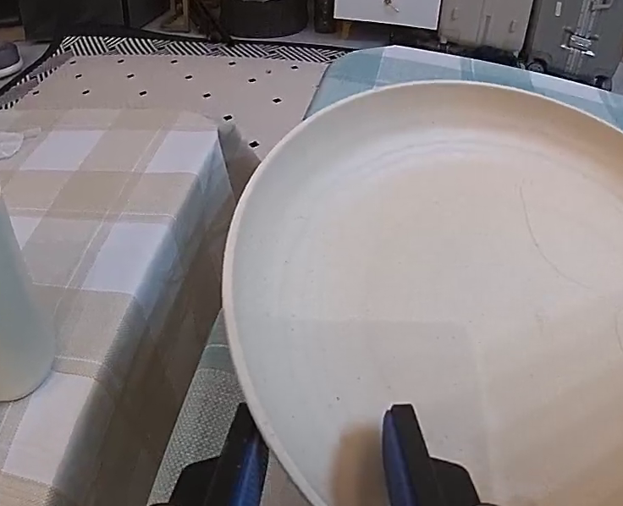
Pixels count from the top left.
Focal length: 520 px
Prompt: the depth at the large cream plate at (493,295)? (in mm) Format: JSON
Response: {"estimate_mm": 182}

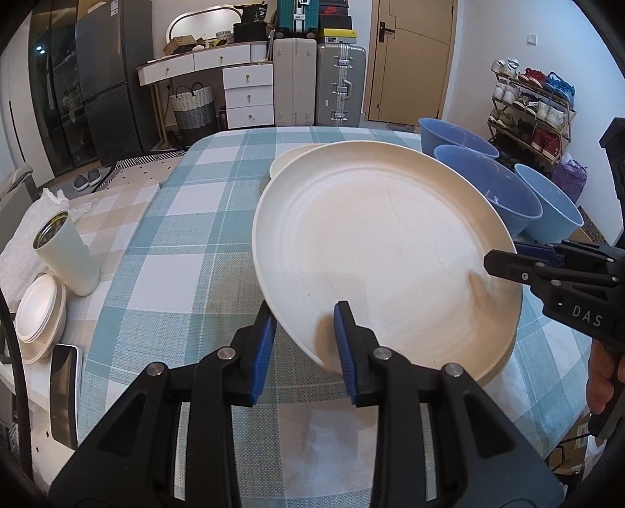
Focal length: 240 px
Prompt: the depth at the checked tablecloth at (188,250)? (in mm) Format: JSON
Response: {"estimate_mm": 280}

